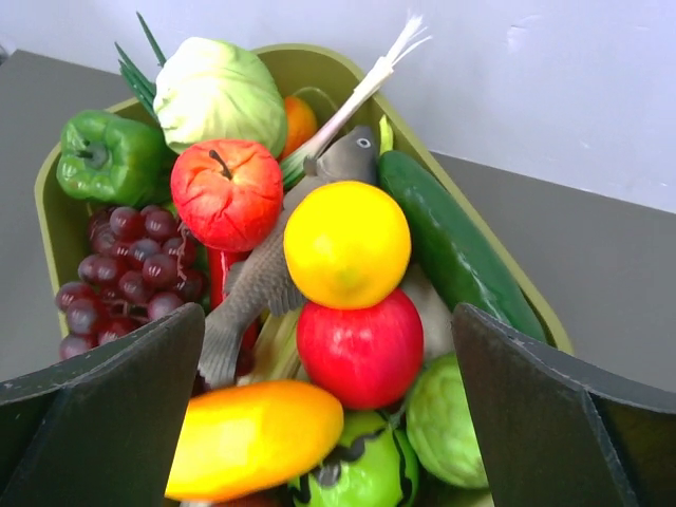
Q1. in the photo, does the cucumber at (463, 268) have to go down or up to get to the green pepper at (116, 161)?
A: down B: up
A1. B: up

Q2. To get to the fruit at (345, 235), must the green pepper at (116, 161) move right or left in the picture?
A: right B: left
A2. A: right

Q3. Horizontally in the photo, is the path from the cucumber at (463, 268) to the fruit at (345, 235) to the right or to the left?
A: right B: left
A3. B: left

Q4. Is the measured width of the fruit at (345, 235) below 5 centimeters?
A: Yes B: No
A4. B: No

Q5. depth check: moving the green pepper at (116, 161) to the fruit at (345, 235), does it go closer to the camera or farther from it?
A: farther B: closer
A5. B: closer

